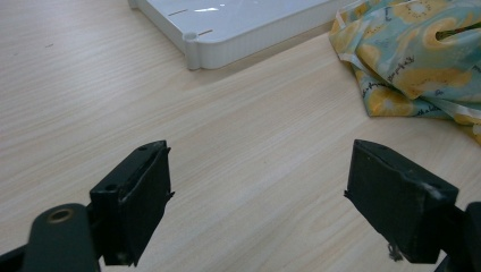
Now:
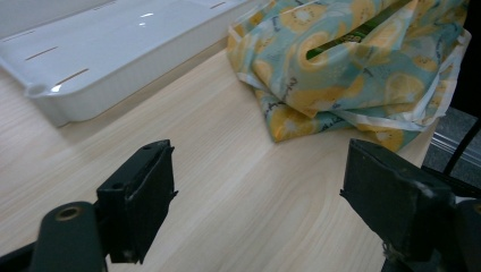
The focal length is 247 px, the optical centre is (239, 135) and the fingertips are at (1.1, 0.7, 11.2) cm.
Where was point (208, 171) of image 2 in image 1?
[310, 127]
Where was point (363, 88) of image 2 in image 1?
[470, 82]
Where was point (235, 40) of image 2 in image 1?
[339, 25]
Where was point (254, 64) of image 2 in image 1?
[360, 47]
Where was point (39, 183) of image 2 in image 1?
[181, 107]
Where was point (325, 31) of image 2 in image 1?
[454, 17]
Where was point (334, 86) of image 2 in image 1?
[451, 68]
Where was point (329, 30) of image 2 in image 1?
[458, 17]
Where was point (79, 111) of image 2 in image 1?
[211, 60]
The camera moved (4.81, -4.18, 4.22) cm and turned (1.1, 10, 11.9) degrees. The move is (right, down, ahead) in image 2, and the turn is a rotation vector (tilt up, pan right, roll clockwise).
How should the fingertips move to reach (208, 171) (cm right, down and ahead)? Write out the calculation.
Match in image 1: (310, 127)
Lens distortion: small
Without the rotation = (310, 127) rotated by (-1.1, -10, -11.9) degrees = (263, 122)
Parallax in x = 263 - 208 = 55 px
Pixels from centre = 263 - 239 = 24 px
Depth = (focal length * move right - pixels from centre * move ahead) / parallax = (247 * 4.81 - 24 * 4.22) / 55 = (1188.07 - 101.28) / 55 = 1086.79 / 55 = 19.8 cm
Right of the camera = (x - centre x) * depth / focal length = (208 - 239) * 19.8 / 247 = -2.5 cm
Down from the camera = (y - centre y) * depth / focal length = (171 - 135) * 19.8 / 247 = 2.9 cm
Offset = (right, down, depth) - fingertips = (-2.5, 2.9, 19.8) - (1.1, 0.7, 11.2) = (-3.6, 2.2, 8.6) cm
Would the fingertips close on that exact spot? no
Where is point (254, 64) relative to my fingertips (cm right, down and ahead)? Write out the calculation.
Match in image 1: (360, 47)
Lens distortion: small
Without the rotation = (360, 47) rotated by (-1.1, -10, -11.9) degrees = (292, 40)
Parallax in x = 292 - 254 = 38 px
Pixels from centre = 292 - 239 = 53 px
Depth = (focal length * move right - pixels from centre * move ahead) / parallax = (247 * 4.81 - 53 * 4.22) / 38 = (1188.07 - 223.66) / 38 = 964.41 / 38 = 25.4 cm
Right of the camera = (x - centre x) * depth / focal length = (254 - 239) * 25.4 / 247 = 1.5 cm
Down from the camera = (y - centre y) * depth / focal length = (64 - 135) * 25.4 / 247 = -7.3 cm
Offset = (right, down, depth) - fingertips = (1.5, -7.3, 25.4) - (1.1, 0.7, 11.2) = (0.4, -8.0, 14.2) cm
Would the fingertips close on that exact spot? no
